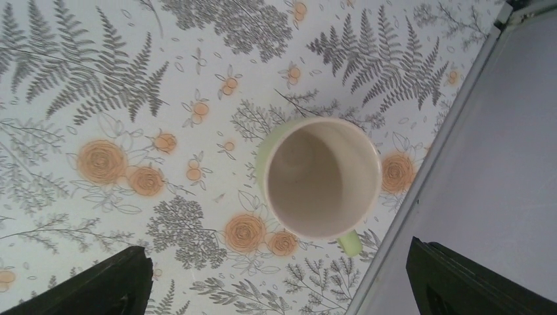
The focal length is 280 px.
Tell me how far into the scene pixel [461, 27] sits, measured from the camera. I need it in centimetres. Roughly is fine. Number only.
30

Depth of pixel [388, 244] from the viewer, in centimetres? Roughly is fine. Number only.
32

What depth does the camera see pixel [462, 36] at, in centimetres? Roughly is fine. Number only.
30

How far into the scene is pixel [68, 241], counting from the camera, in centimetres? Roughly is fine. Number only.
25

